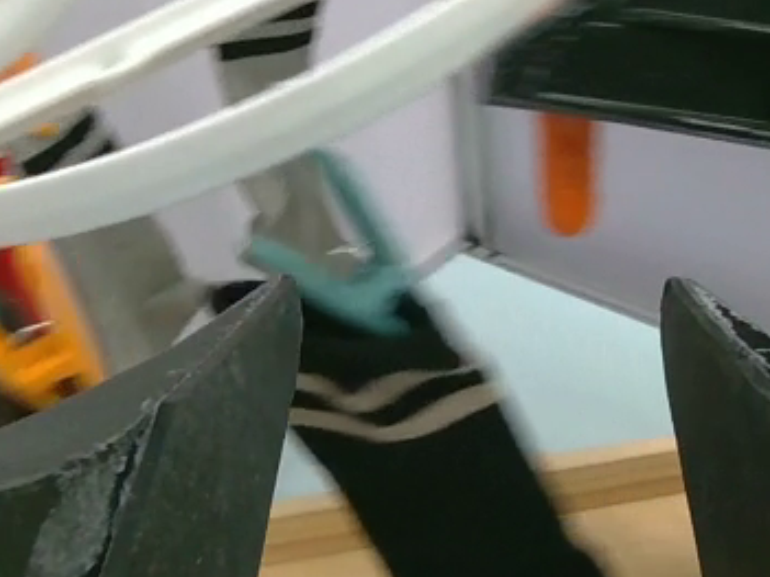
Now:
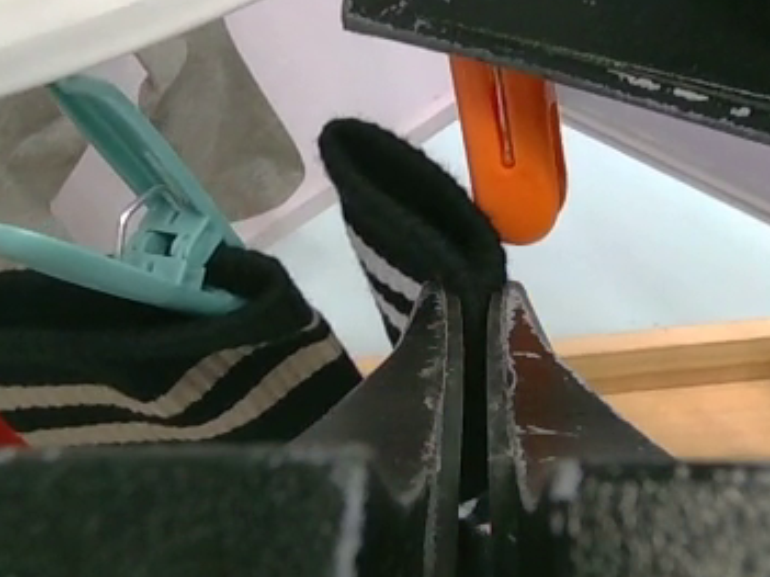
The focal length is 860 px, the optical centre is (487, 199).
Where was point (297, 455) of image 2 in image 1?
on the gripper
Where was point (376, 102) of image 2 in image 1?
hidden
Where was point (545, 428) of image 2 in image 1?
on the gripper
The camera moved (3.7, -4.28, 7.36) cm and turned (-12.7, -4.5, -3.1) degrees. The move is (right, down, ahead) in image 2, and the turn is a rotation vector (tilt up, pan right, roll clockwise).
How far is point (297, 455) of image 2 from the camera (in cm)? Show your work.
Match in image 1: it moves with the camera, so can't triangulate
Depth by eye: about 3.5 cm
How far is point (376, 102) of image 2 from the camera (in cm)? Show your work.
Match in image 1: hidden, so can't triangulate
Depth by eye: about 80.4 cm
